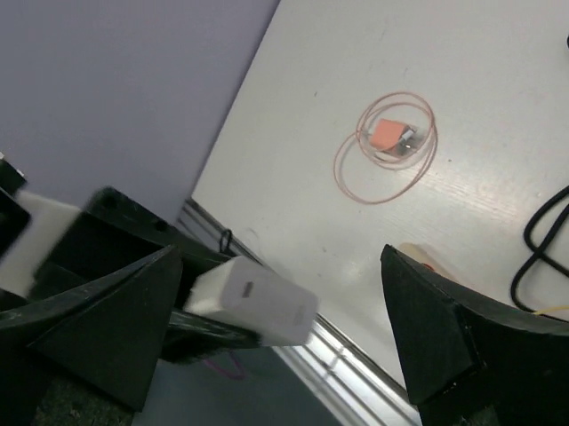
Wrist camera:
The gap from the gripper tips to the small white adapter @ x=240, y=293 is around 3.6 cm.
